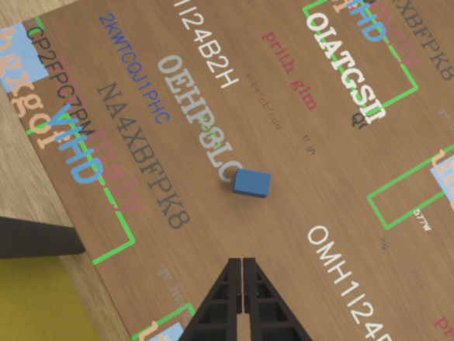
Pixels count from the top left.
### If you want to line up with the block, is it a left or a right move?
right

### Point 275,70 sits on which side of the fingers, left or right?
right

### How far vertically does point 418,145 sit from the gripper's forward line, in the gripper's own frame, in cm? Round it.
up by 3 cm

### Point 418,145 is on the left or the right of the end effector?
right

